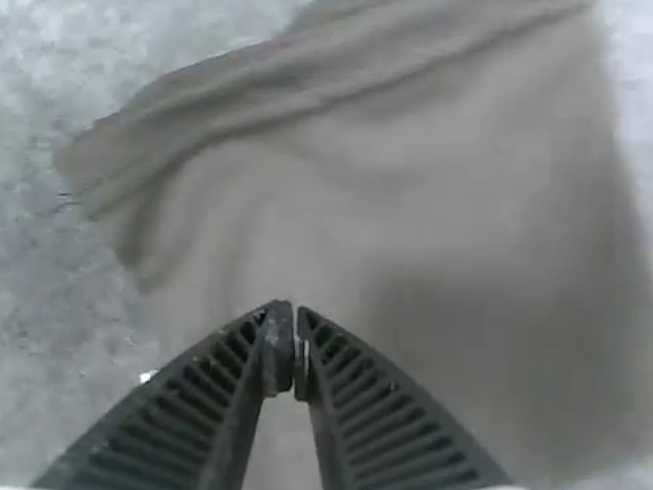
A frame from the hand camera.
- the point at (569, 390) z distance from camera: 22 cm
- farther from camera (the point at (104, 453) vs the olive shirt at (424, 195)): The olive shirt at (424, 195)
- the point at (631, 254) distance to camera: 22 cm
